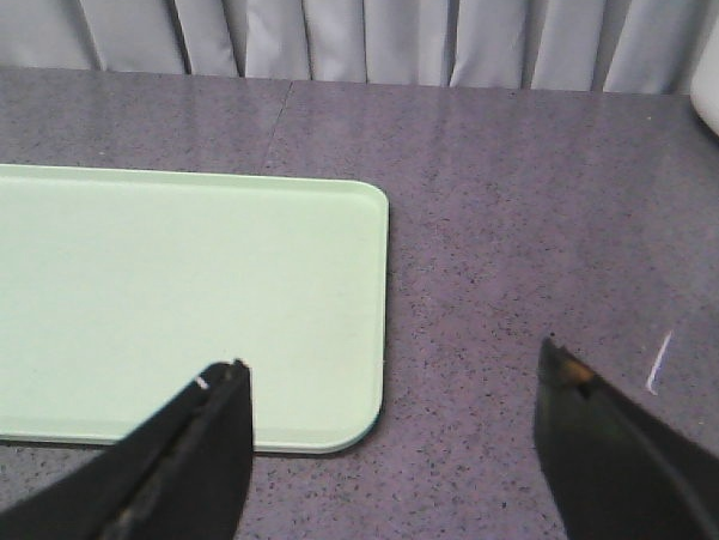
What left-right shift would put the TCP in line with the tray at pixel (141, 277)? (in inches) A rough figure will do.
left 7 inches

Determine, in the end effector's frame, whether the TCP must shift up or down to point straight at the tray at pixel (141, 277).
down

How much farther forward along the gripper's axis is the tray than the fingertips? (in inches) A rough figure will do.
about 11 inches

